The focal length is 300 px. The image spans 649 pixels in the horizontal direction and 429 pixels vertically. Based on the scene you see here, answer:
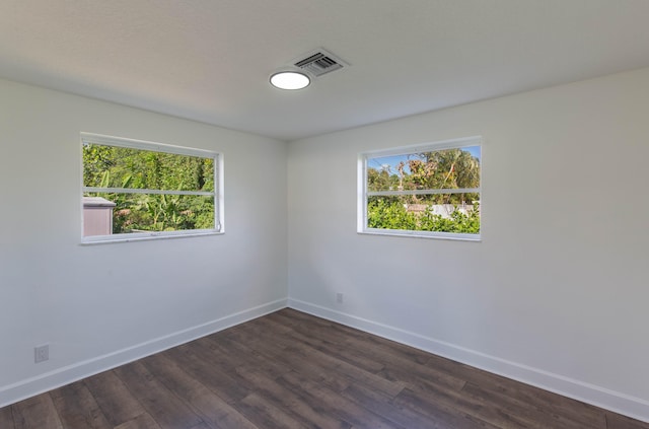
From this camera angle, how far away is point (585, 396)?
224 cm

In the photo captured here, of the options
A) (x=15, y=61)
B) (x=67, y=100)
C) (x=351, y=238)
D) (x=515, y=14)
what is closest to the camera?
(x=515, y=14)

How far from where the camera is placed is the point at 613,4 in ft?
4.63

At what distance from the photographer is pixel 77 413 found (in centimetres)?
213

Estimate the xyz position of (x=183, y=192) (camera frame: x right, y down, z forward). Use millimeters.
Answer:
(-1572, -248, 3367)

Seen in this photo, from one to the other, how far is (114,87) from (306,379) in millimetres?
2828

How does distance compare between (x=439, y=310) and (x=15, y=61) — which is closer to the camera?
(x=15, y=61)

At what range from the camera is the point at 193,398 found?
2316 mm

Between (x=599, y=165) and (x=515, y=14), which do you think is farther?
(x=599, y=165)

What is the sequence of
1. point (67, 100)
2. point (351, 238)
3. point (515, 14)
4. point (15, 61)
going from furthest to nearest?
1. point (351, 238)
2. point (67, 100)
3. point (15, 61)
4. point (515, 14)

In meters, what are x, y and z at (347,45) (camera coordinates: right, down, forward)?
(0.13, -0.98, 1.76)

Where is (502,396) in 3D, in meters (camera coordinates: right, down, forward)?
(1.36, 1.39, 2.31)

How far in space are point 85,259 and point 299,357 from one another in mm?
2101

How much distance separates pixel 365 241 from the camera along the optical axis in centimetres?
353

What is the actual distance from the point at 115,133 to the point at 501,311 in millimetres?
3770

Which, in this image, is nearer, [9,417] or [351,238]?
[9,417]

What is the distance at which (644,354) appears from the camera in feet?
6.79

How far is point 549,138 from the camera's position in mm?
2385

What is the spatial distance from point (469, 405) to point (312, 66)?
2647mm

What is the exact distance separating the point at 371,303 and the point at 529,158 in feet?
6.97

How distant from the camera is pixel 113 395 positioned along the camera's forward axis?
2344 millimetres

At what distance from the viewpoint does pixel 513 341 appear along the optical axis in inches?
101

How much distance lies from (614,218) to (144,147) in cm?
403
